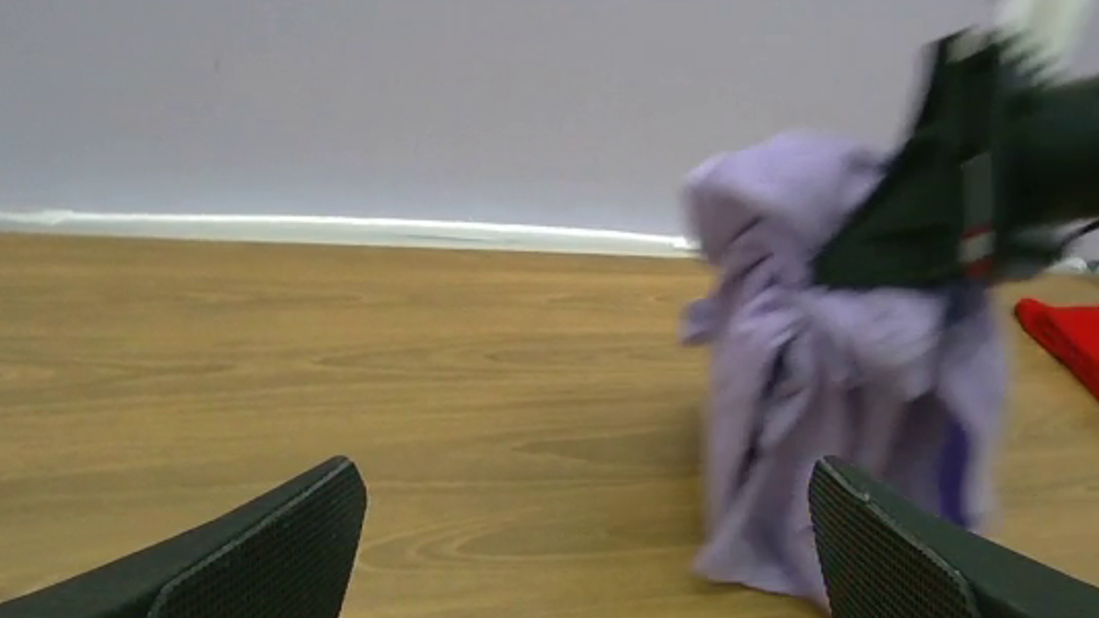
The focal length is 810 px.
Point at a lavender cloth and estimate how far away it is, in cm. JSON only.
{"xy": [885, 380], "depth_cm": 36.0}
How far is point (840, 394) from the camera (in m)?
0.390
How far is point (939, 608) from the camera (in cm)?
9.2
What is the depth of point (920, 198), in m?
0.330
